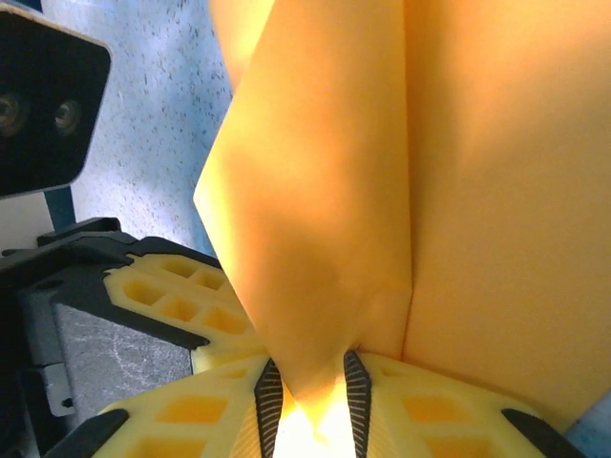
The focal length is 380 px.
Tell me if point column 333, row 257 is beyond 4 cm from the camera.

yes

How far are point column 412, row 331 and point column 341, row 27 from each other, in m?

about 0.063 m

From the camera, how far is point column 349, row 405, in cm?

about 9.0 cm

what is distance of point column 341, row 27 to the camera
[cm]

about 6.5 cm

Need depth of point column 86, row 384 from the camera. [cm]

about 8.9 cm

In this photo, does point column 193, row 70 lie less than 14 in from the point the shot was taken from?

yes

